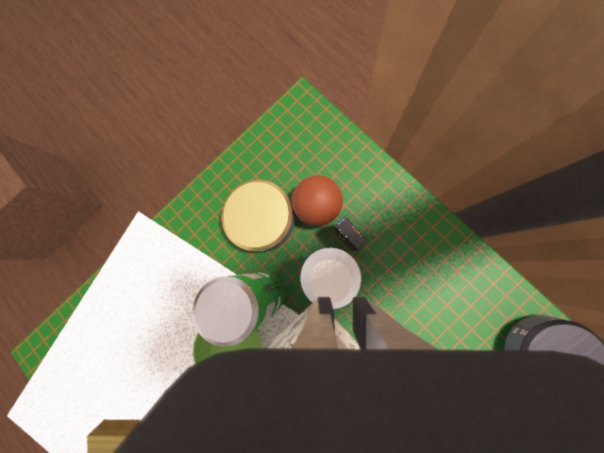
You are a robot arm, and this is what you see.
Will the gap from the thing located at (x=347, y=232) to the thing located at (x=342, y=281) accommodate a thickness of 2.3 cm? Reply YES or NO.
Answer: NO.
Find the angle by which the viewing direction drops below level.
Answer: ~80°.
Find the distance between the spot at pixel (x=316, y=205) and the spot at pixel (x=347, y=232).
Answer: ~4.4 cm.
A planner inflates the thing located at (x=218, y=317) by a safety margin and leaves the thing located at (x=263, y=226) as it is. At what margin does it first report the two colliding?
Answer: ~2.5 cm.
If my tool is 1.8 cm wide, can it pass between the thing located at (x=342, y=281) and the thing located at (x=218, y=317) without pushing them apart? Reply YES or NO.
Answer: YES.
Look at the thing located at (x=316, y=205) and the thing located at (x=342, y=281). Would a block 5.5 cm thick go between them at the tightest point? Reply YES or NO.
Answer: NO.
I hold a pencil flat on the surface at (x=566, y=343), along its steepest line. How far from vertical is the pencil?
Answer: ~90°.
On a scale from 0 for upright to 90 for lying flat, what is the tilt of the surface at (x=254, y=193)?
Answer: ~90°.
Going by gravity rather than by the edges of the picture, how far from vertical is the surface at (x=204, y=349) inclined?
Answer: ~40°.
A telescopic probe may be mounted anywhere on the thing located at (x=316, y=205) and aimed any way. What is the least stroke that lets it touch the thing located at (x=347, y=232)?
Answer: ~0.8 cm.
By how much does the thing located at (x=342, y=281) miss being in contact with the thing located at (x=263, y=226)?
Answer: ~4.2 cm.
